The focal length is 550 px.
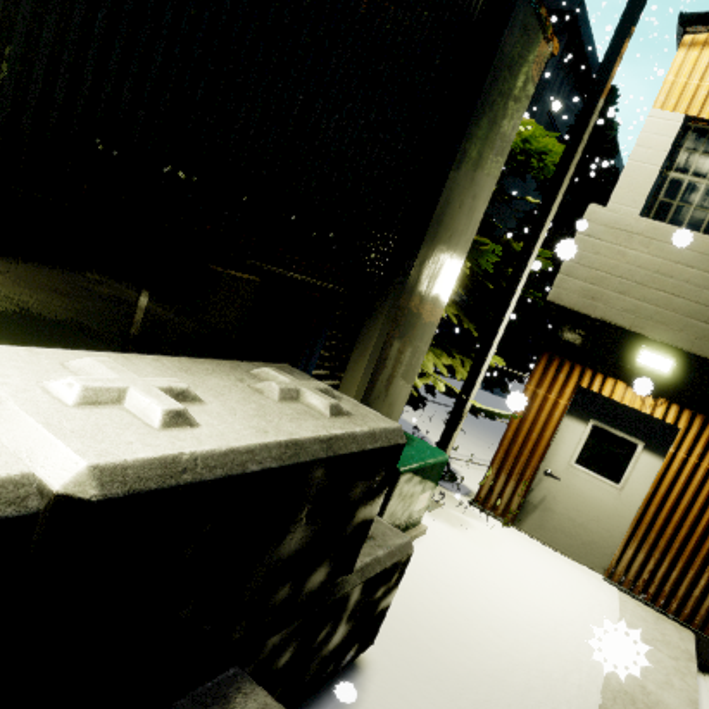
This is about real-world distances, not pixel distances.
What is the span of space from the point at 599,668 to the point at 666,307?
15.7 ft

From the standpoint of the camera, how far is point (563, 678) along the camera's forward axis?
4.79 metres

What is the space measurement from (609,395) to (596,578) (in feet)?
8.85

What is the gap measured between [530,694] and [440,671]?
0.81 meters

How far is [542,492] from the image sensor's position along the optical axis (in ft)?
27.8

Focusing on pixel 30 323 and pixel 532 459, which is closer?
pixel 30 323

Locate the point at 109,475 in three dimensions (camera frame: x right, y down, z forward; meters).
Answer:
(-0.66, 0.33, 1.50)

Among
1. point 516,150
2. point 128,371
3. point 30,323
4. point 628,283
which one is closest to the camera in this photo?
point 128,371

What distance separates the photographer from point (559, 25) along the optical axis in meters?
23.6

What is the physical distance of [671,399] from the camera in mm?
7545

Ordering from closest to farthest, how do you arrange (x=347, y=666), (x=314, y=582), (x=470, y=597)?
1. (x=314, y=582)
2. (x=347, y=666)
3. (x=470, y=597)

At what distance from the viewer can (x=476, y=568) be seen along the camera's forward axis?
645cm

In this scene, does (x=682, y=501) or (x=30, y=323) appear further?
(x=682, y=501)

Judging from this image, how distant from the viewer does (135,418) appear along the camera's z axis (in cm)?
185

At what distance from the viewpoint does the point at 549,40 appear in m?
4.67

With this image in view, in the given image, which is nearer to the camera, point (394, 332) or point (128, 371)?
point (128, 371)

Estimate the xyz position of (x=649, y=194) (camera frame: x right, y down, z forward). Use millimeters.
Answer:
(4258, -2289, 7935)

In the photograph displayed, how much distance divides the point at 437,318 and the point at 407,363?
0.52 metres

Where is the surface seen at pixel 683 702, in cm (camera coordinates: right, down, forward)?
(346, 366, 538)

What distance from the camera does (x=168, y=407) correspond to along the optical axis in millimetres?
1901

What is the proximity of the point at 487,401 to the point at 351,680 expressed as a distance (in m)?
16.7

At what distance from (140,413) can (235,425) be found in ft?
1.19

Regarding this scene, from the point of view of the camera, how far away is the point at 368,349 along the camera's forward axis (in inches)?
178
